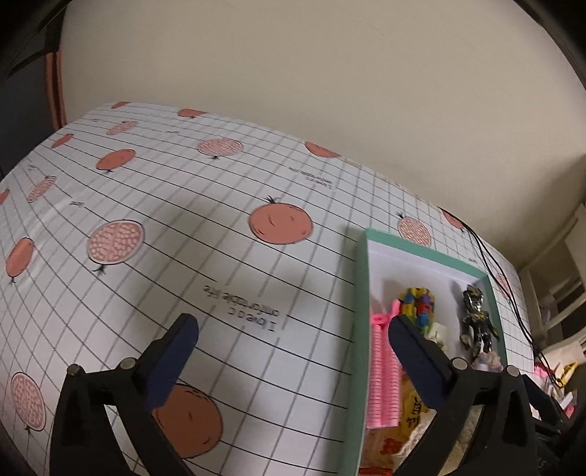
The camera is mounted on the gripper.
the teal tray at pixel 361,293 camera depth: 195 mm
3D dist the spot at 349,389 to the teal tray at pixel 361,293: 86 mm
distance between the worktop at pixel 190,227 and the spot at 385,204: 274 mm
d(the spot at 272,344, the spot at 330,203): 193 mm
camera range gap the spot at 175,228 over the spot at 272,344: 42 mm
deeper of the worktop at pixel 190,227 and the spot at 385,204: the spot at 385,204
